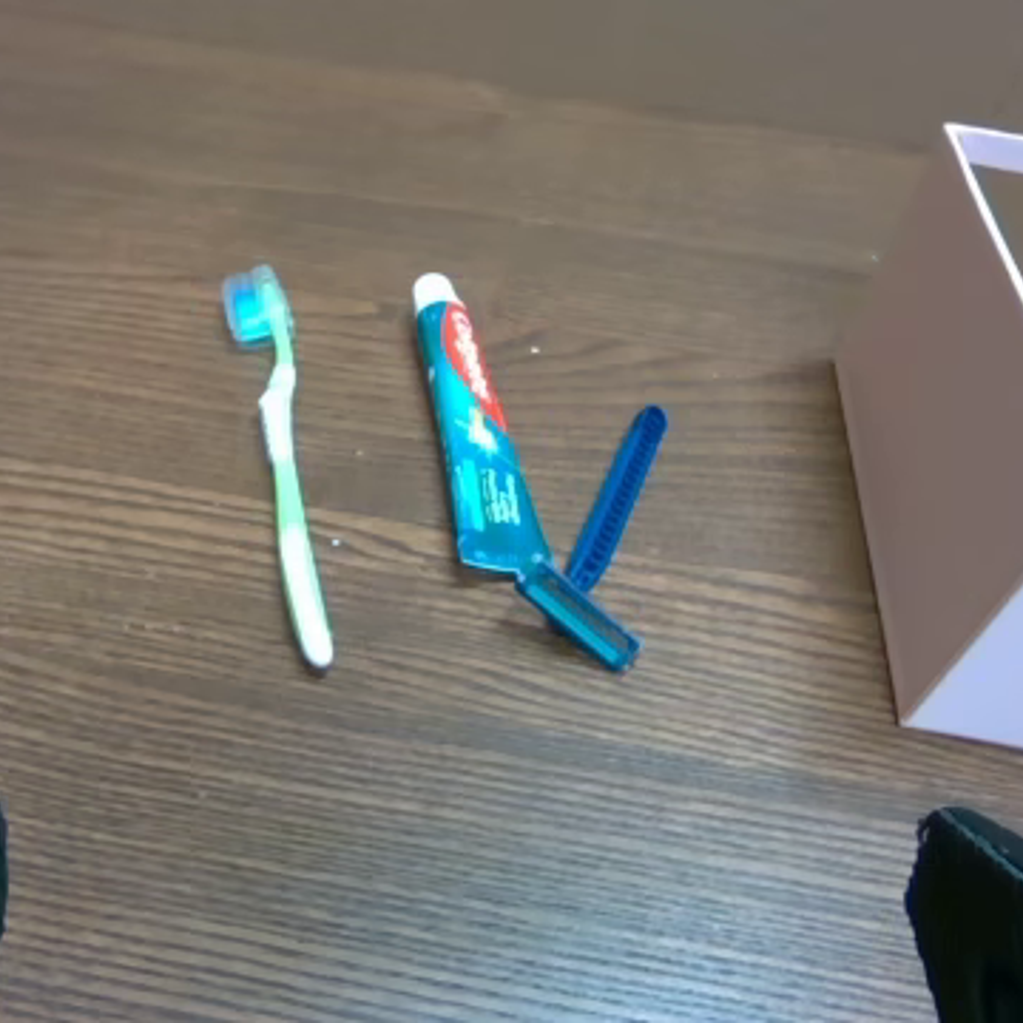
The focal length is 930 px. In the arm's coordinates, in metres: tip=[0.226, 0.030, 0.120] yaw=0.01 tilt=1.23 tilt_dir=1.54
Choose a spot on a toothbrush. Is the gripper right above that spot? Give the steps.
Toothbrush: pixel (257, 311)
Spot straight below the gripper: below the image
Gap right in the image ≈ -0.071 m
Gap up in the image ≈ 0.270 m
Image right, in the arm's axes = (cos(yaw), sin(yaw)) = (cos(0.01), sin(0.01)) = (1.000, 0.010)
Image up, in the arm's axes = (-sin(yaw), cos(yaw)) = (-0.010, 1.000)
Move = gap right * image right + gap up * image up = -0.071 * (1.000, 0.010) + 0.270 * (-0.010, 1.000) = (-0.074, 0.269) m
New position = tip + move = (0.226, 0.030) + (-0.074, 0.269) = (0.152, 0.299) m
Length of the move = sqrt((-0.074)^2 + 0.269^2) = 0.279 m
Lined up (within 0.02 m)? 0.279 >= 0.02, so no
